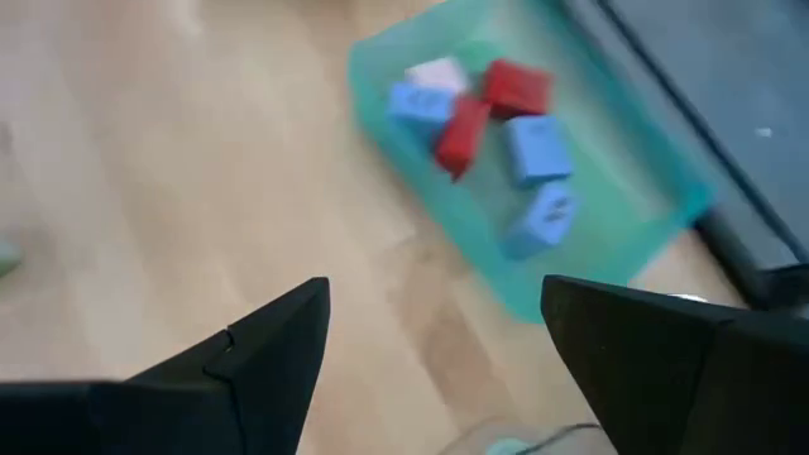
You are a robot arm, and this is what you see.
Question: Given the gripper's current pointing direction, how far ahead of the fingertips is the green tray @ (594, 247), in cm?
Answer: The green tray @ (594, 247) is 23.5 centimeters ahead.

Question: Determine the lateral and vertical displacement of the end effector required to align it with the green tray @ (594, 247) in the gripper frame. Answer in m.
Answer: It's 0.158 meters right and 0.089 meters down in the gripper's frame.

